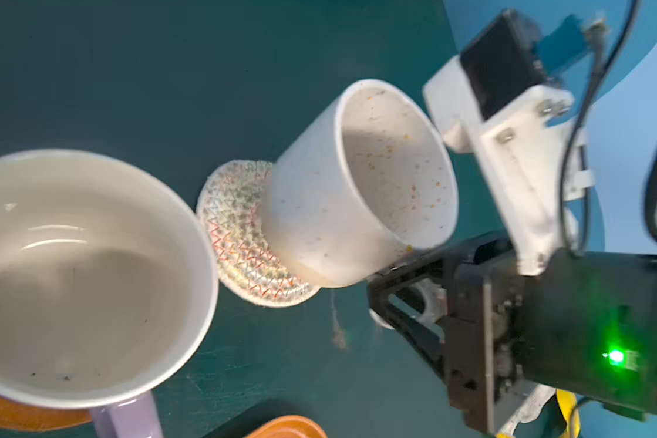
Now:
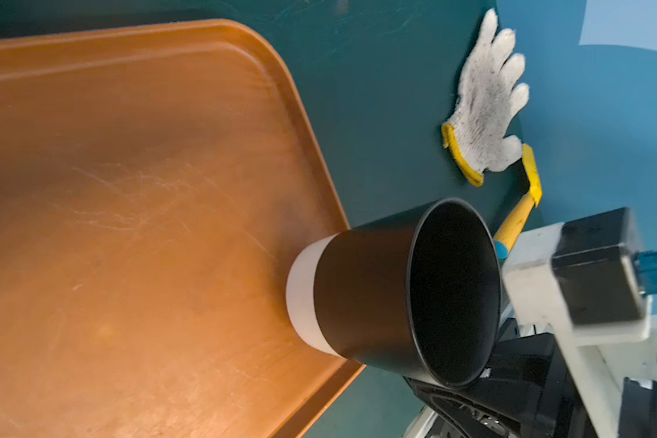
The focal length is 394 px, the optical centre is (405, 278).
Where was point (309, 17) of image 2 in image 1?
[347, 362]
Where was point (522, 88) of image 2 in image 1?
hidden
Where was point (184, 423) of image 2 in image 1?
out of view
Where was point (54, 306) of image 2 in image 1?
out of view
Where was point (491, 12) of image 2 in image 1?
hidden
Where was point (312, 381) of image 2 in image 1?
out of view
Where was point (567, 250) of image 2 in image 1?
moved
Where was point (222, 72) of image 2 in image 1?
out of view
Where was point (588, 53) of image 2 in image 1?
hidden
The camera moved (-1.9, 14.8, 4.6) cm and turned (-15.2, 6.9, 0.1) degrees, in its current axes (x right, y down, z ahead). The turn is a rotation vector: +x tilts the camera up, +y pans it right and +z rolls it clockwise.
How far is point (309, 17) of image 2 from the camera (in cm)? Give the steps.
Same point in image 1: (347, 362)
Lens distortion: small, but non-square pixels can throw off triangulation
Depth ≈ 27.5 cm
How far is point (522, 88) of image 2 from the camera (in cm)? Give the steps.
Same point in image 1: hidden, so can't triangulate
Depth ≈ 52.8 cm
